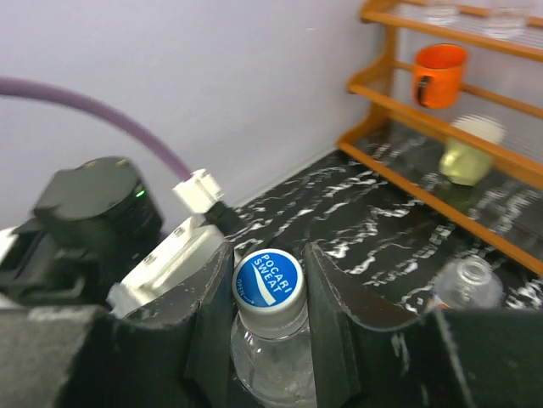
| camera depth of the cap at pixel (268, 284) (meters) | 0.124 |
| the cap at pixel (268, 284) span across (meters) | 0.026 |
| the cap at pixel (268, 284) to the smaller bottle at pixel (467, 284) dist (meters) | 0.335 |
